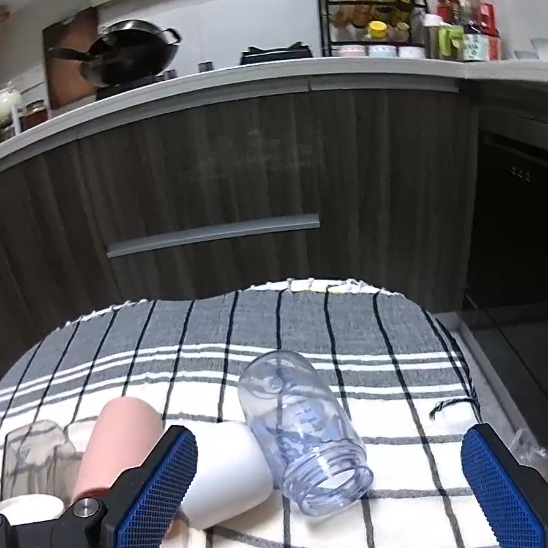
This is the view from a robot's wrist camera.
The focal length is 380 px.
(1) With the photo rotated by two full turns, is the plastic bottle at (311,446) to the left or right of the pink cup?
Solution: right
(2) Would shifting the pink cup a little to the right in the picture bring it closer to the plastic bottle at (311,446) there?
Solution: yes
